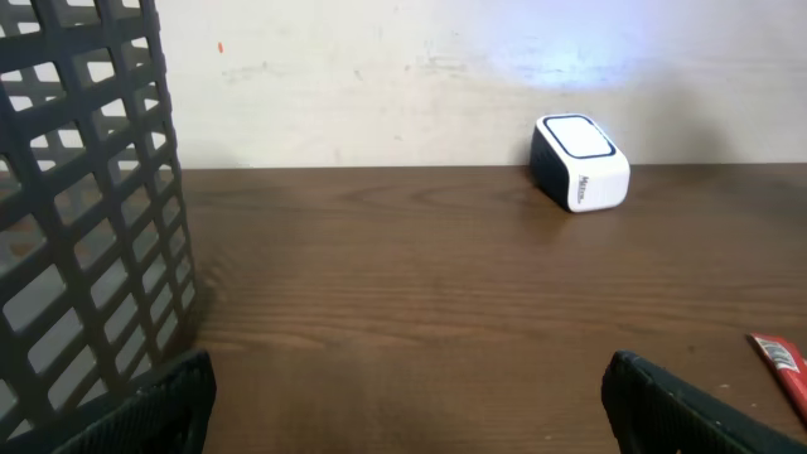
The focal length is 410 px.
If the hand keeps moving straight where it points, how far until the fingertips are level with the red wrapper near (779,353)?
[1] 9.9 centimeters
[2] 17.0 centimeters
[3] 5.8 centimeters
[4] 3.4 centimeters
2

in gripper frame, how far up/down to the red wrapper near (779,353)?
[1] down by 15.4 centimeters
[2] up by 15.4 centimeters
1

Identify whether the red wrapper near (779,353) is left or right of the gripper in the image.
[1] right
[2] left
1

